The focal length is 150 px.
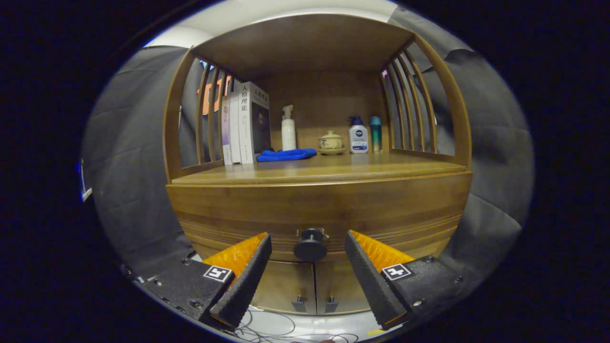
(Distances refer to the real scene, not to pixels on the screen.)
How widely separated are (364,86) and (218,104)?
482 millimetres

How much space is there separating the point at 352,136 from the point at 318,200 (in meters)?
0.355

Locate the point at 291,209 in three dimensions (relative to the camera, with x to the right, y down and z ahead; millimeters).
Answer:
(-21, 48, 178)

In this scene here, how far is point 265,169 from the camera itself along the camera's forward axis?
0.260 meters

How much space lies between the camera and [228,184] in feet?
0.613

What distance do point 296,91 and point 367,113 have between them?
261 millimetres

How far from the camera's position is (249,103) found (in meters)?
0.342

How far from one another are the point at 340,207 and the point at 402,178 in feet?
0.283

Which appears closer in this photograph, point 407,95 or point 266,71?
point 407,95

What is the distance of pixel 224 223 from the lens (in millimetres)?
194

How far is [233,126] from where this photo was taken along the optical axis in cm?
35.8

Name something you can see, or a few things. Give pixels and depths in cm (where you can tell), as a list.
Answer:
- round black knob [310, 247]: 14.0 cm
- wooden countertop [381, 167]
- folded blue cloth [286, 155]: 38.4 cm

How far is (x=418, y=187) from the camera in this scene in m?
0.158

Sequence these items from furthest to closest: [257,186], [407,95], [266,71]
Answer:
[266,71]
[407,95]
[257,186]

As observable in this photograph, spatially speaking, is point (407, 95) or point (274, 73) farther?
point (274, 73)

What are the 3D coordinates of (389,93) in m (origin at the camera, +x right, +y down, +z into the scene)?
(0.273, -0.316, 0.397)

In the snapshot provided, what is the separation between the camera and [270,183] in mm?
180

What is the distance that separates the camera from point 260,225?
0.188 meters
